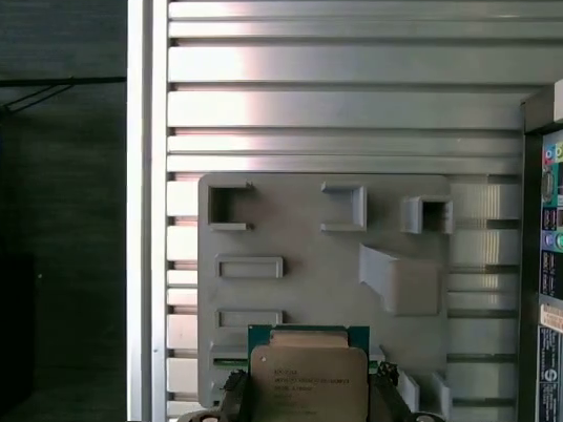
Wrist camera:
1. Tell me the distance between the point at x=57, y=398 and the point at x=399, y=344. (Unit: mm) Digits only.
1243
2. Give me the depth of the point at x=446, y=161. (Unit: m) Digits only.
0.365
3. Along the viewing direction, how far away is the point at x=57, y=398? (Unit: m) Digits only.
1.221
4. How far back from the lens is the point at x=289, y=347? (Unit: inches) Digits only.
6.0
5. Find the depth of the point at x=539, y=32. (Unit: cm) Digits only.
36.2
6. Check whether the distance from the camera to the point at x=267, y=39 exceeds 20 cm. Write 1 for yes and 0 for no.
1
